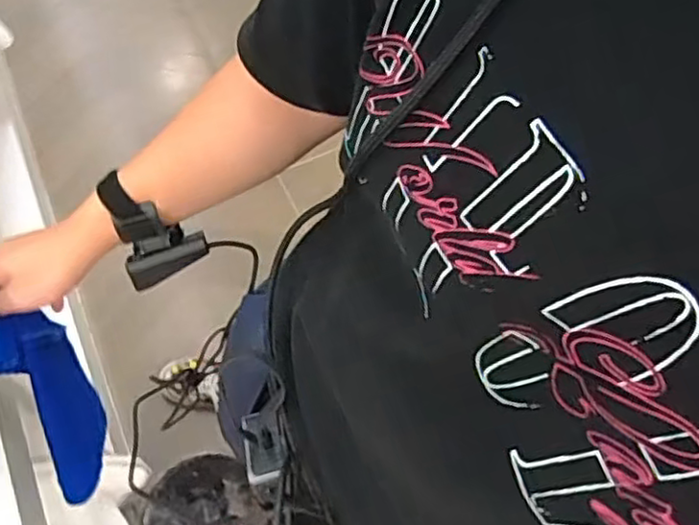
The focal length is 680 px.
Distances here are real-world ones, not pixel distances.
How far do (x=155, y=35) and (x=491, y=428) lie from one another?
1.907 m

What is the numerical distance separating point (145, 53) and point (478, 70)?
182.5 centimetres

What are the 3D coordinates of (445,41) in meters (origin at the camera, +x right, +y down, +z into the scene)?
(0.033, -0.077, 0.233)

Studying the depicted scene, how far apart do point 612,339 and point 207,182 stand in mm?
339

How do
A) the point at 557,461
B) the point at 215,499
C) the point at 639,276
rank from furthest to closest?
the point at 215,499, the point at 557,461, the point at 639,276

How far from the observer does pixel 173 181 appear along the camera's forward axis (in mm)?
494

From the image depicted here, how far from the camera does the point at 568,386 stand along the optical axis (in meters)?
0.253

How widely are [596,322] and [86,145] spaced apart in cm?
168.4

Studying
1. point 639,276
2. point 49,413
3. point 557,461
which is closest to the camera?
point 639,276

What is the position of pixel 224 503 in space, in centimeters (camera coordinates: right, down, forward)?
(-22.5, 41.9, 124.0)

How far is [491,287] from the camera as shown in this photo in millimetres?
250

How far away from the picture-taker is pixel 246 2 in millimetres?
1818

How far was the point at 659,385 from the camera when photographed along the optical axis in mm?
217

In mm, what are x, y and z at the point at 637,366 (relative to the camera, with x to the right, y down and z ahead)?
(86, 30, 223)

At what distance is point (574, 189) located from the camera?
8.34 inches

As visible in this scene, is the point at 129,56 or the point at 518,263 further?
the point at 129,56

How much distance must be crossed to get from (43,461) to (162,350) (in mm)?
535

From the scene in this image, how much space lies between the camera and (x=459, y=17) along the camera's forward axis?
224 millimetres

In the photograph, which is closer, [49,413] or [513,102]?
[513,102]

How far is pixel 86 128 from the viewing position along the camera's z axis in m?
1.698

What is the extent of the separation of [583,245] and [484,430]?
0.112 m

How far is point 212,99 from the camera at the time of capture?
1.562 feet

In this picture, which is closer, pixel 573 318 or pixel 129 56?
pixel 573 318
